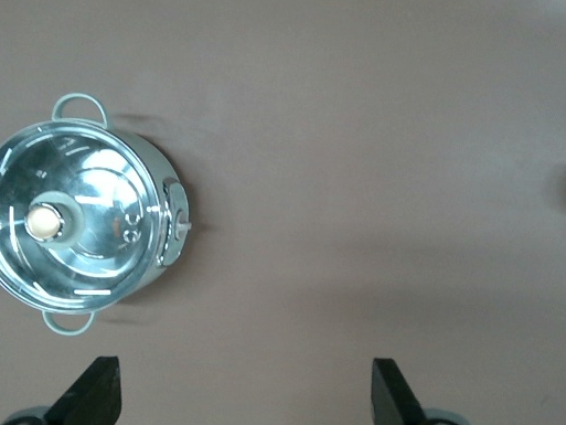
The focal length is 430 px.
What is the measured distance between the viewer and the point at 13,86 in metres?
0.652

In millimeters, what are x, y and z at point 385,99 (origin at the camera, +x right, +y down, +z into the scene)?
(153, -168, 646)

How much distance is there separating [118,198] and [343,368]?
43.4 cm

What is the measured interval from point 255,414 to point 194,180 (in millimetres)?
386

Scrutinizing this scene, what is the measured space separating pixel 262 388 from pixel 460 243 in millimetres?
384

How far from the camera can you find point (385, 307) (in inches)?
26.18

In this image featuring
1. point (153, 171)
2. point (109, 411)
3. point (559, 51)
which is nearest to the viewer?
point (109, 411)

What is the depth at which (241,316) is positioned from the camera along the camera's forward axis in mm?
670

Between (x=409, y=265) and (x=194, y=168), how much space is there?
363mm

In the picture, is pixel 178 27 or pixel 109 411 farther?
pixel 178 27

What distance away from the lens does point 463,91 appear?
64.4 centimetres

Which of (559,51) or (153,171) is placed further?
(559,51)

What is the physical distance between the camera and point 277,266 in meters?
0.664

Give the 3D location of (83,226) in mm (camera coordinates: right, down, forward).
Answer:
(-237, 17, 499)

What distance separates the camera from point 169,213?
21.43 inches

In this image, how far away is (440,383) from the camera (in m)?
0.671

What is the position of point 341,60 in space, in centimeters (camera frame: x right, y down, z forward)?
(8.7, -22.7, 64.4)

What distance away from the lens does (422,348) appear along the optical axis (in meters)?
0.668

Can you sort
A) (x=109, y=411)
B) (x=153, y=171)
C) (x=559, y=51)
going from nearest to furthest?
(x=109, y=411), (x=153, y=171), (x=559, y=51)

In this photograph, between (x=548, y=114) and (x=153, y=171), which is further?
(x=548, y=114)

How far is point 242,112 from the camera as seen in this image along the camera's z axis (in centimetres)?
65.0

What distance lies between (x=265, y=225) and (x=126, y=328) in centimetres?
27.8

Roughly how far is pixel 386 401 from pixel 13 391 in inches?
30.10
